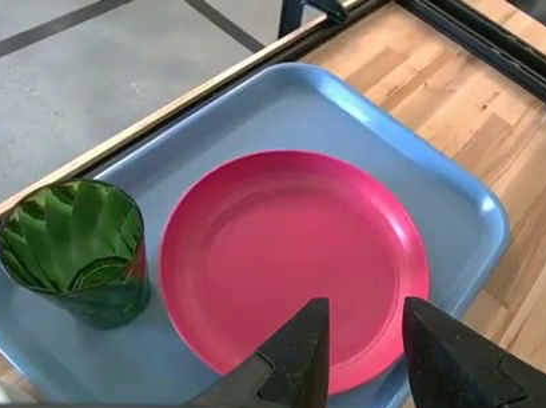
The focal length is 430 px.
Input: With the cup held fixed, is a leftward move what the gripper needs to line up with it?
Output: Yes.
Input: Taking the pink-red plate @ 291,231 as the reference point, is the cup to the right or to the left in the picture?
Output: left
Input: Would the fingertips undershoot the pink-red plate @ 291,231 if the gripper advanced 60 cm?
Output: No.
